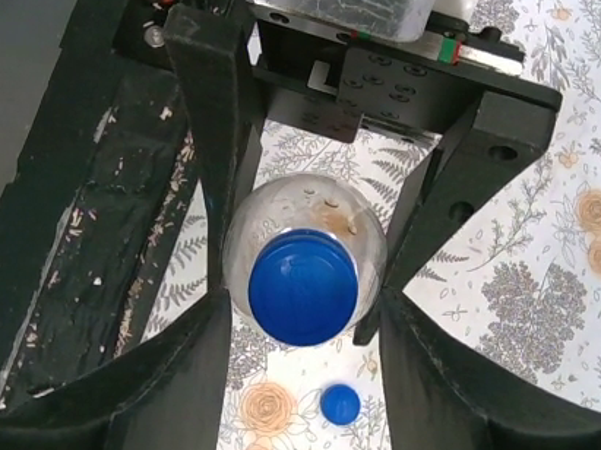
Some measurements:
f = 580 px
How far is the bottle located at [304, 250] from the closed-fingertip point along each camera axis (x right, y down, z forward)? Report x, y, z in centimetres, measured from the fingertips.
(0.0, -1.3, 0.4)
